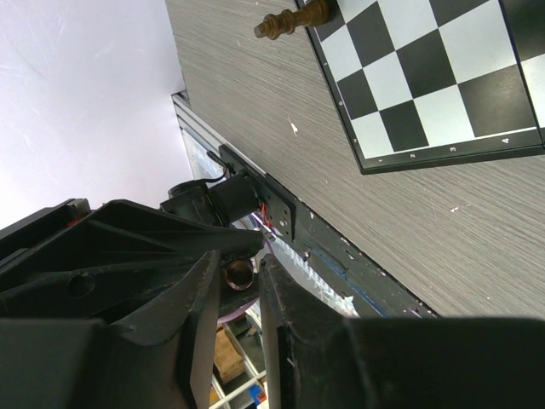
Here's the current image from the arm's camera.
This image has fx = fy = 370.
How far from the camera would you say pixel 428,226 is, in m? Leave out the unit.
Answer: 0.298
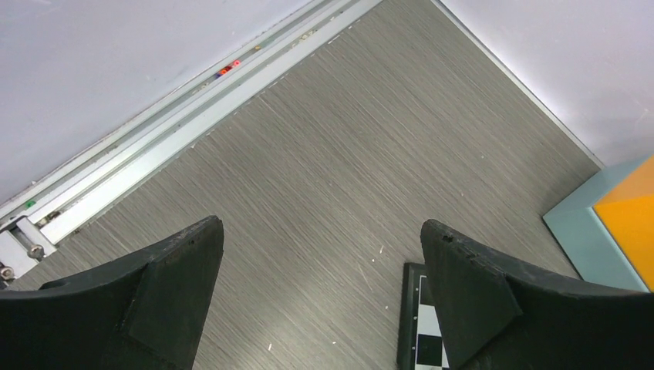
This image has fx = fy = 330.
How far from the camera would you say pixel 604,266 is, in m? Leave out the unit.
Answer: 0.426
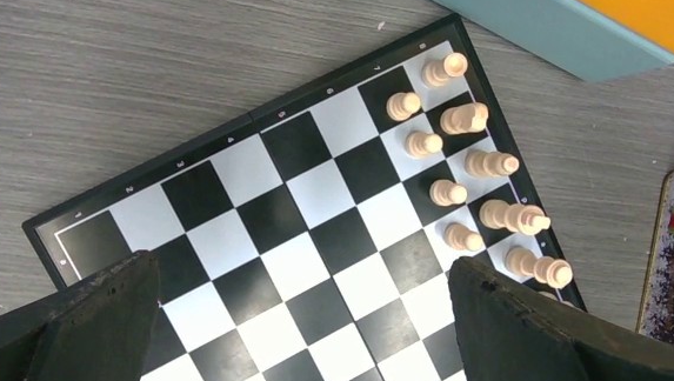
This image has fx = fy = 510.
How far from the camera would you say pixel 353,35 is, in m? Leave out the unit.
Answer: 0.319
